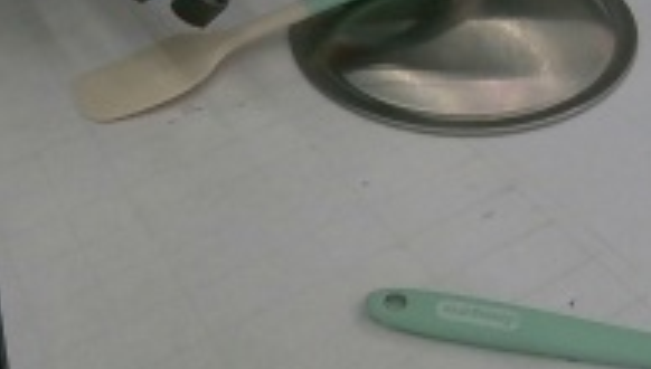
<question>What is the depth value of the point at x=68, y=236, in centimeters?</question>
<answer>approx. 25.4 centimeters</answer>
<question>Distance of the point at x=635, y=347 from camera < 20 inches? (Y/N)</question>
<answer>Y</answer>
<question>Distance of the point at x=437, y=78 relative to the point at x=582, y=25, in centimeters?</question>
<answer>approx. 7.0 centimeters</answer>
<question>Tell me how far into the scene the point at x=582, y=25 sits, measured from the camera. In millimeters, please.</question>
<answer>approx. 321 millimeters</answer>
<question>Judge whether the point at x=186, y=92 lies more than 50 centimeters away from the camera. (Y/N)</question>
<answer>N</answer>
